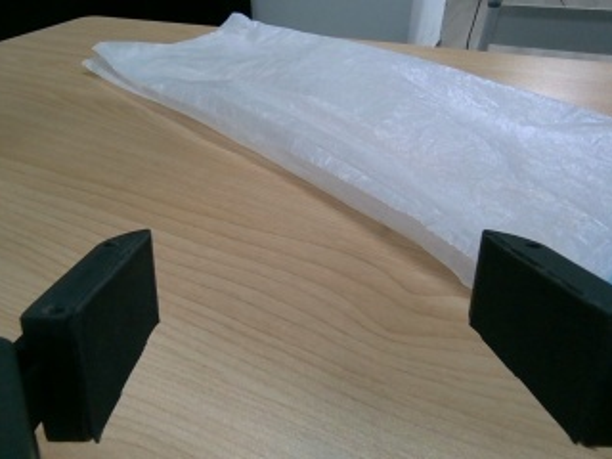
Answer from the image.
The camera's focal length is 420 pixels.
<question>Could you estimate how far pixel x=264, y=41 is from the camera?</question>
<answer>Approx. 49.9 cm.</answer>
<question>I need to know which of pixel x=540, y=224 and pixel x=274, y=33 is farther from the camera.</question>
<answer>Pixel x=274, y=33.</answer>
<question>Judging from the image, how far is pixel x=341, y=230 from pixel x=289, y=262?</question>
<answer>Approx. 3.7 cm.</answer>
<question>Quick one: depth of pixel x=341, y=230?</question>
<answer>Approx. 22.6 cm.</answer>
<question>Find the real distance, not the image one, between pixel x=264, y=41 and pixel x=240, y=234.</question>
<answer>Approx. 36.0 cm.</answer>
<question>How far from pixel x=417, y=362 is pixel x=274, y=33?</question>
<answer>Approx. 47.2 cm.</answer>
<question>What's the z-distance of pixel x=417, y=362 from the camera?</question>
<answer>Approx. 16.5 cm.</answer>
